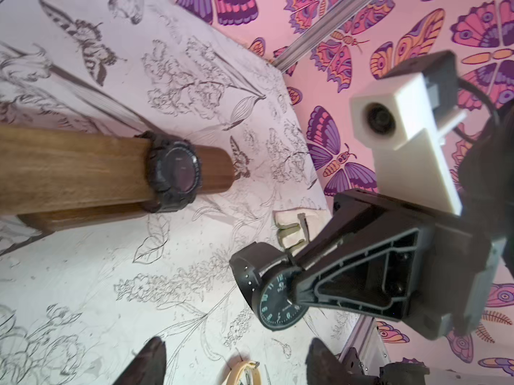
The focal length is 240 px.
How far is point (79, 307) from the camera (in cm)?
20.9
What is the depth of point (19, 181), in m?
0.136
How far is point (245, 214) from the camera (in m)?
0.412
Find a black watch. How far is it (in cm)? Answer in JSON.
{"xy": [173, 165], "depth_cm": 20.3}
